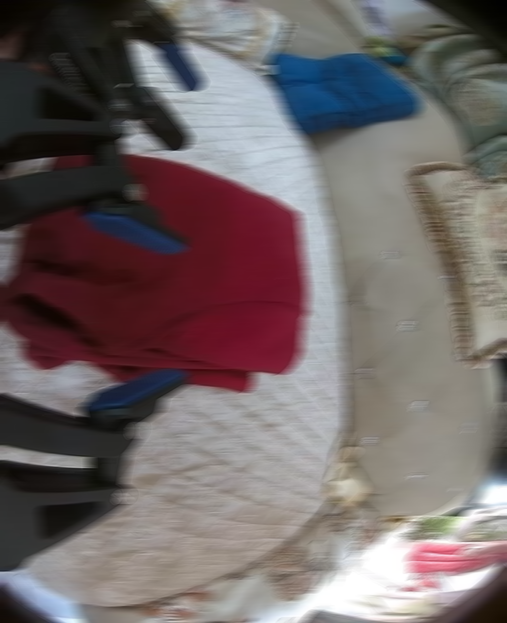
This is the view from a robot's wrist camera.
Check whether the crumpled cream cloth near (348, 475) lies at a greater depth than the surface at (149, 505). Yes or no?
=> Yes.
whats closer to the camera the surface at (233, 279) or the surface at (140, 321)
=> surface at (140, 321)
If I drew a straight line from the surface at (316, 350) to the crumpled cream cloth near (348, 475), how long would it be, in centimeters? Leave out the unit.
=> 30.7
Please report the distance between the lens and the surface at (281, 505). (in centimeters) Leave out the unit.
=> 27.5
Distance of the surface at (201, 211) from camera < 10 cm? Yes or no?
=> No.
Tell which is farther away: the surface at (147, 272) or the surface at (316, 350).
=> surface at (316, 350)
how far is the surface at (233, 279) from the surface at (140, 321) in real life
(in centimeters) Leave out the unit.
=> 7.8
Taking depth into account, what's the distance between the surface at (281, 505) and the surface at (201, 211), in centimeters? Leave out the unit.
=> 40.0
